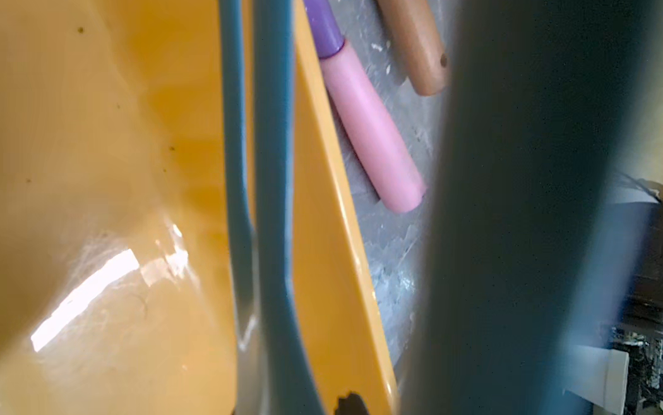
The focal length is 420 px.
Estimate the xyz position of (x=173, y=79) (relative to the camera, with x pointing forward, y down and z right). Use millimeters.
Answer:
(119, -36, -47)

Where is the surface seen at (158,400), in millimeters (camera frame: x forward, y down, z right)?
(145, 62, -60)

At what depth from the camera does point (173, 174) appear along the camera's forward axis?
13.6 centimetres

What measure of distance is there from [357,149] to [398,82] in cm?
6.8

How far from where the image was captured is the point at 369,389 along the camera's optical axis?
5.52 inches

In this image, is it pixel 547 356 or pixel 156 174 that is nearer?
pixel 547 356

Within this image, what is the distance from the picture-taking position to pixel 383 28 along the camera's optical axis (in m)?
0.238

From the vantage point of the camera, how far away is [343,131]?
0.697ft

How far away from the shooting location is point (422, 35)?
228 millimetres

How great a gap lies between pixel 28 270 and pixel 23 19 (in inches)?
2.39

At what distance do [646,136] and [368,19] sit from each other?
0.557 metres

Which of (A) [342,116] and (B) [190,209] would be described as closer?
(B) [190,209]

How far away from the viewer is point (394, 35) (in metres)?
0.232

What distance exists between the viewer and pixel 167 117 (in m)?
0.127

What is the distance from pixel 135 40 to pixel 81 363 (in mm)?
90

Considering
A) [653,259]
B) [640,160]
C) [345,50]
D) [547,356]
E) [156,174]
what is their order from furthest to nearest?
[640,160] > [653,259] > [345,50] > [156,174] > [547,356]

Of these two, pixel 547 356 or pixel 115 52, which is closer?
pixel 547 356

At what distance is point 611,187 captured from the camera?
0.066 m

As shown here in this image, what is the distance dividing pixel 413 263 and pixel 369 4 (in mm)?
161

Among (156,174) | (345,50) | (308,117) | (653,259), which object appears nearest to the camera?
(308,117)

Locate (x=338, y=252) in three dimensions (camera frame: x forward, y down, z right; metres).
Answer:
(0.120, 0.011, 0.001)

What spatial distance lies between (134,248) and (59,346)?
0.032 metres

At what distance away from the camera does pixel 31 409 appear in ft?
0.367
